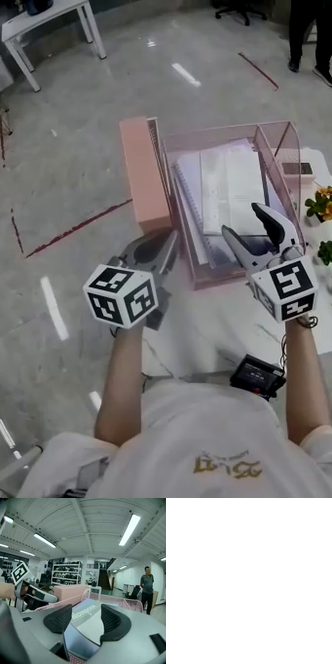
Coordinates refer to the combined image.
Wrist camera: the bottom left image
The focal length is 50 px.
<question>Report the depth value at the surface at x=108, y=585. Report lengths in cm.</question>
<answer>Maybe 430.3cm.</answer>
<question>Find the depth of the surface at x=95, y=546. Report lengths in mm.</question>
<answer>The surface at x=95, y=546 sits about 2241mm away.</answer>
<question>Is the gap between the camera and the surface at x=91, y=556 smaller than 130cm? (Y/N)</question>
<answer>N</answer>
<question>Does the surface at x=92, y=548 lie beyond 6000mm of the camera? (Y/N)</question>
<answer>N</answer>
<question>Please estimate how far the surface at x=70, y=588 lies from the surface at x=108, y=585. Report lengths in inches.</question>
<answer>Around 186.6in.</answer>
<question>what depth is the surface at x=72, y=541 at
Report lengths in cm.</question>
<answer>It's about 208.8cm away.</answer>
